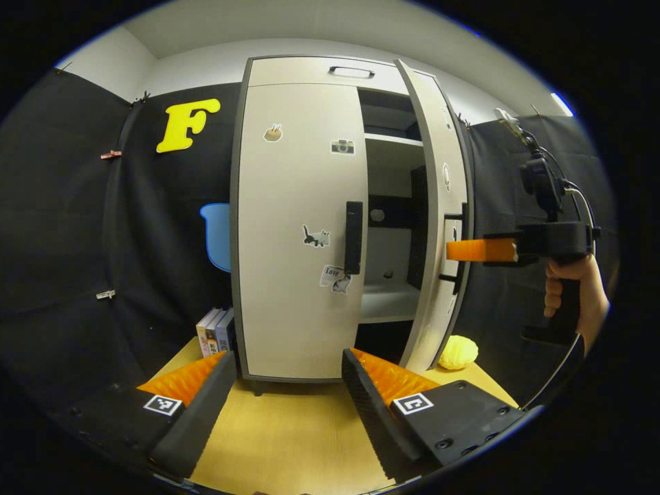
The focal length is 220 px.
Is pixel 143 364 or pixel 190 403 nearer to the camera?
pixel 190 403

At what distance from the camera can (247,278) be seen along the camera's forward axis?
0.426 m

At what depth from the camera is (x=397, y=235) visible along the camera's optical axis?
764 mm

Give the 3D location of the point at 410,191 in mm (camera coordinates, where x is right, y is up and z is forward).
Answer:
(295, 224, 735)

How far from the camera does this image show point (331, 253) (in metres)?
0.433

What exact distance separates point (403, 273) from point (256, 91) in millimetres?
795

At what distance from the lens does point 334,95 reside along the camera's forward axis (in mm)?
388

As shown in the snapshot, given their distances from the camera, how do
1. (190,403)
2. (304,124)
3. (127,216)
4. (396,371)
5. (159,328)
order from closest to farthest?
(190,403), (396,371), (304,124), (127,216), (159,328)

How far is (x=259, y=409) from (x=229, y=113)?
1.258 metres

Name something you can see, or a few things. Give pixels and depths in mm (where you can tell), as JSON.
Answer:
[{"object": "dark vertical handle", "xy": [353, 237], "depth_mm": 396}, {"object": "table", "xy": [289, 440]}, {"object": "yellow knobbly ball", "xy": [457, 352], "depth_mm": 567}, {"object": "pale shoe cabinet", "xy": [323, 69]}]

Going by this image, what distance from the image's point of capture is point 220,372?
100 millimetres

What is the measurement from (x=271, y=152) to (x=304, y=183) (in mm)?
99

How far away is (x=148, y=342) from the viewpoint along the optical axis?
0.734m

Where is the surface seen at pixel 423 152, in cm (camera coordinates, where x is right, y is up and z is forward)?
(25.7, 27.8, 49.4)

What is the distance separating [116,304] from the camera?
615 millimetres

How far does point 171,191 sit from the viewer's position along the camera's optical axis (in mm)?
697

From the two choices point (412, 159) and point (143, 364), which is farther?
point (143, 364)

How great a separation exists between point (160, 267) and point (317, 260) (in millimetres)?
742
